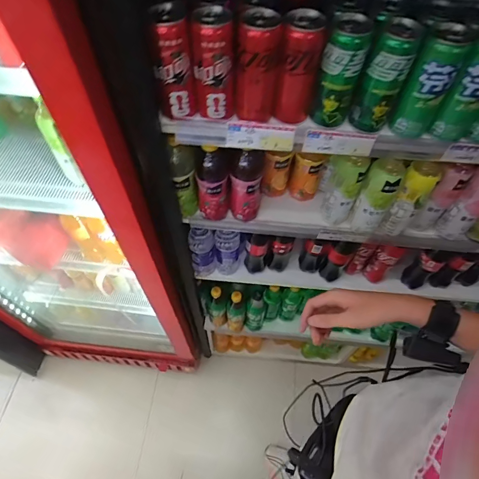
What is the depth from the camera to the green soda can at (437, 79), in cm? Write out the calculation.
Edge pixels: (459, 22), (399, 136)
True size across the line of sight ≈ 17.8 cm
Apparent size = √((459 − 399)² + (136 − 22)²) = 129 px
Focal length ≈ 360 px
Distance = focal length × true size ÷ apparent size = 360 × 17.8 ÷ 129 = 49.7 cm
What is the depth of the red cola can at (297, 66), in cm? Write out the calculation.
Edge pixels: (308, 7), (293, 124)
True size across the line of sight ≈ 16.6 cm
Apparent size = √((308 − 293)² + (124 − 7)²) = 118 px
Distance = focal length × true size ÷ apparent size = 360 × 16.6 ÷ 118 = 50.6 cm
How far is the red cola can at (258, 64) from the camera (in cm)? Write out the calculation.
Edge pixels: (263, 7), (249, 121)
True size across the line of sight ≈ 16.3 cm
Apparent size = √((263 − 249)² + (121 − 7)²) = 115 px
Distance = focal length × true size ÷ apparent size = 360 × 16.3 ÷ 115 = 51.0 cm
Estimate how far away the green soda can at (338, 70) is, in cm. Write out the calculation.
Edge pixels: (358, 12), (322, 126)
True size across the line of sight ≈ 16.8 cm
Apparent size = √((358 − 322)² + (126 − 12)²) = 120 px
Distance = focal length × true size ÷ apparent size = 360 × 16.8 ÷ 120 = 50.4 cm
